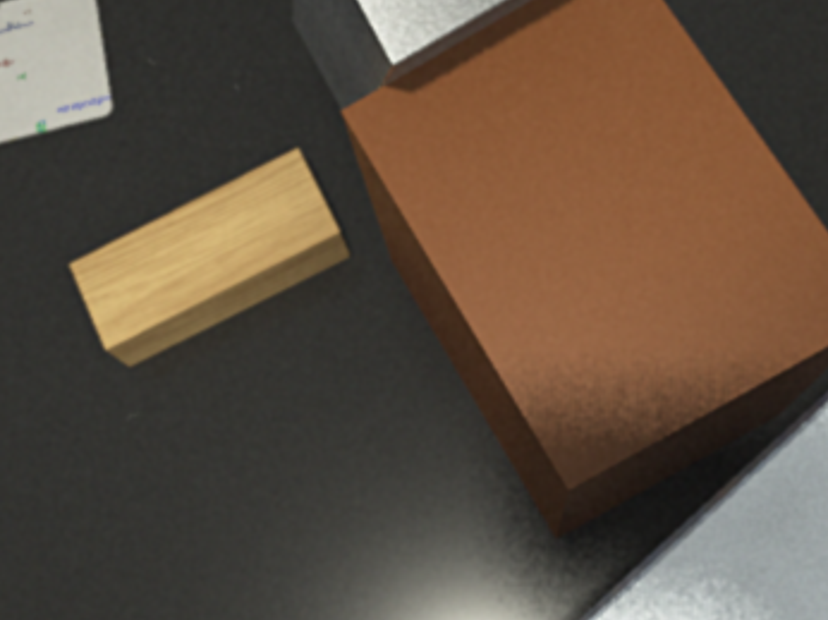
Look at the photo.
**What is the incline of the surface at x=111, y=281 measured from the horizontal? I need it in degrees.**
0°

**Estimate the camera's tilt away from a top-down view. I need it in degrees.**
17°

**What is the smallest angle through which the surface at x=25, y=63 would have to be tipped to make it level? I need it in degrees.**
0°

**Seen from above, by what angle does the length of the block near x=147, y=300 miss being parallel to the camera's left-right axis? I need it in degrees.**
26°

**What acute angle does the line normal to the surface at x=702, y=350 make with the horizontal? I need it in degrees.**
90°

